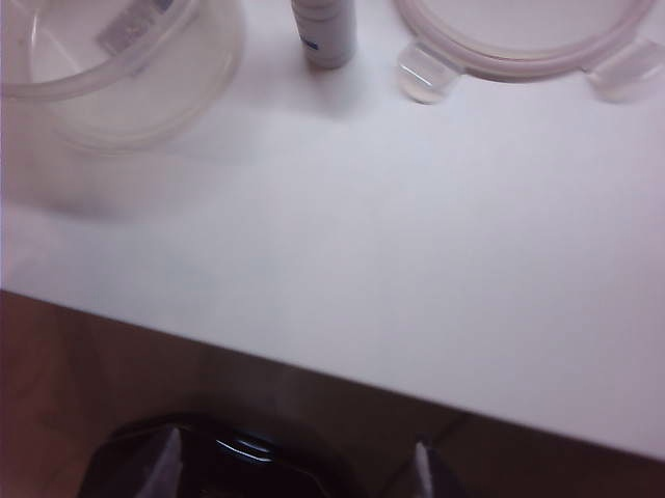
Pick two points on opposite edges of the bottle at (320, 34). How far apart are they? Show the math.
True size ≈ 3.0 cm
Edges: (299, 34), (355, 34)
Apparent size = 355 − 299 = 56 px
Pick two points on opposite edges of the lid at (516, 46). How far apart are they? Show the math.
True size ≈ 11.6 cm
Edges: (411, 46), (626, 46)
Apparent size = 626 − 411 = 215 px
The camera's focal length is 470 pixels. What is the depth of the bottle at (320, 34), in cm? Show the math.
Distance = focal length × true size ÷ apparent size = 470 × 3.0 ÷ 56 = 25.2 cm
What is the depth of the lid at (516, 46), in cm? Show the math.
Distance = focal length × true size ÷ apparent size = 470 × 11.6 ÷ 215 = 25.4 cm
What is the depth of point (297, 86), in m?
0.278
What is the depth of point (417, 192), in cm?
25.7
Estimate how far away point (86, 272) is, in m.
0.270
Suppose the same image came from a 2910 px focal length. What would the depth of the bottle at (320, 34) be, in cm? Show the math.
Distance = focal length × true size ÷ apparent size = 2910 × 3.0 ÷ 56 = 155.9 cm
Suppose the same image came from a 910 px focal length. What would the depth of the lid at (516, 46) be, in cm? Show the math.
Distance = focal length × true size ÷ apparent size = 910 × 11.6 ÷ 215 = 49.1 cm
